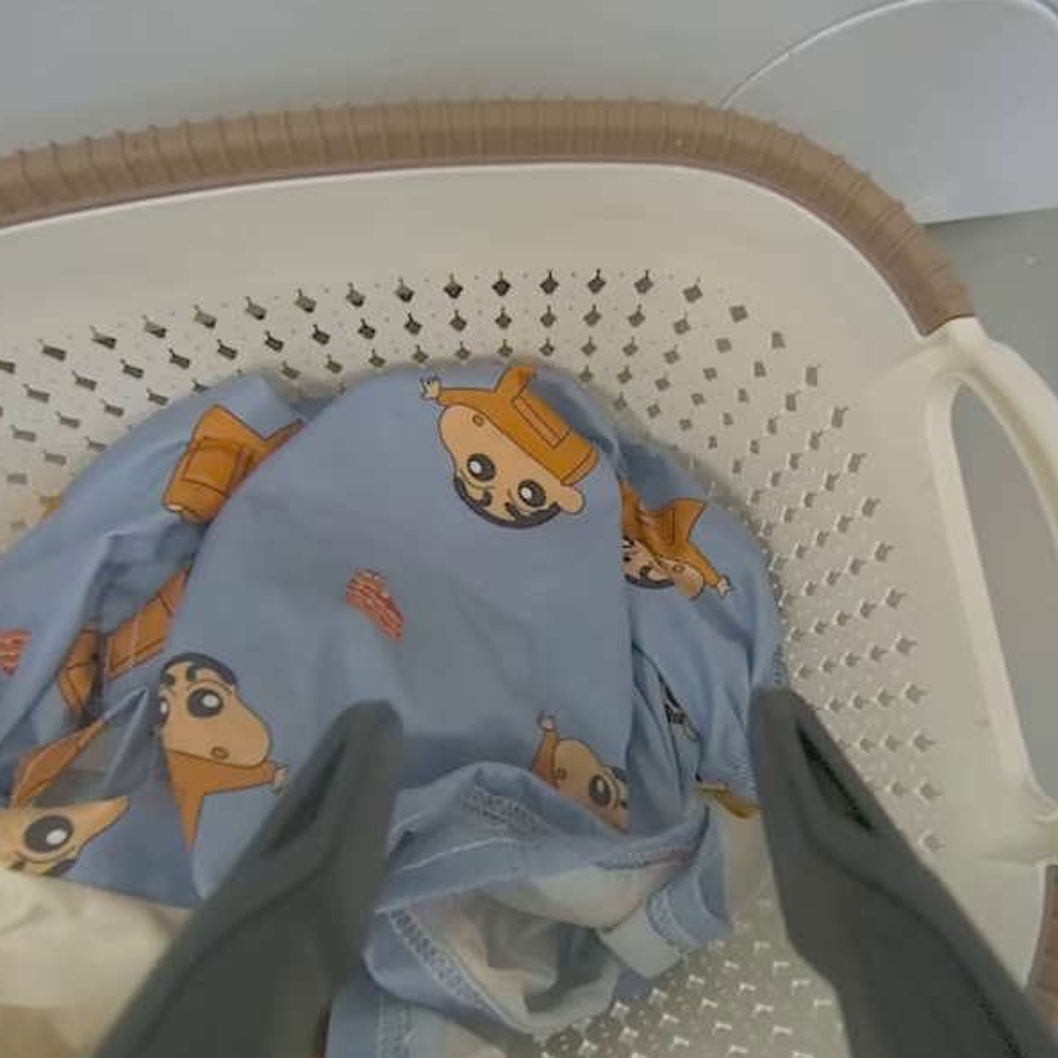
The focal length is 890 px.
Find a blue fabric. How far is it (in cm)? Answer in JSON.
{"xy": [464, 561], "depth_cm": 24.9}
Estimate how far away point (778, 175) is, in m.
0.185
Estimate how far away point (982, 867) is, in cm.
18.7
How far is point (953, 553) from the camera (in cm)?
19.2
